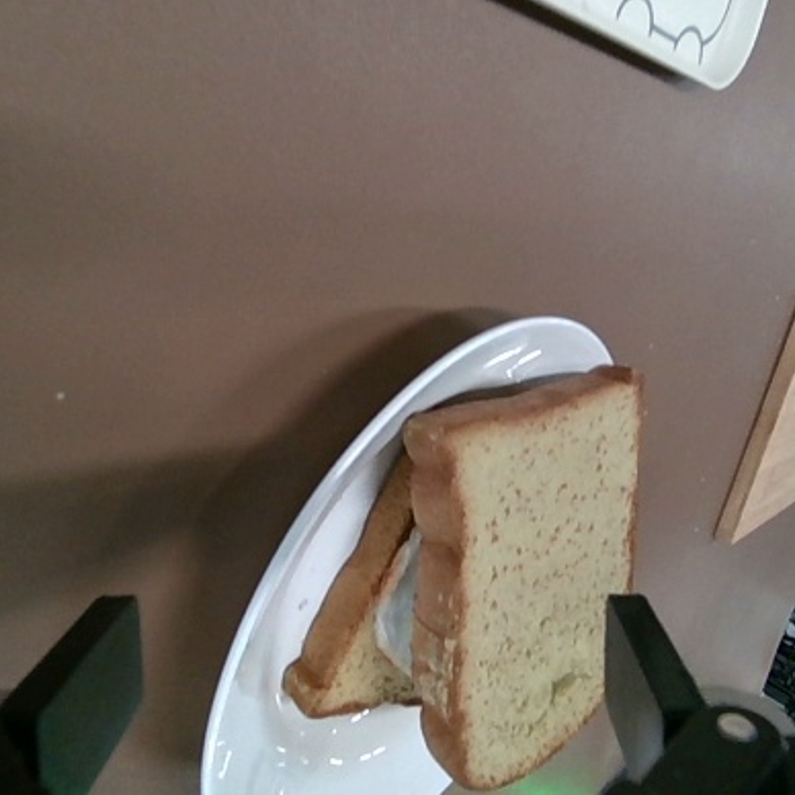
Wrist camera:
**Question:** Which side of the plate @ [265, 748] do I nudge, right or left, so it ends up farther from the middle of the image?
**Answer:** right

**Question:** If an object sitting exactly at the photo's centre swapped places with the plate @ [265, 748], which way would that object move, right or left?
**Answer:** left

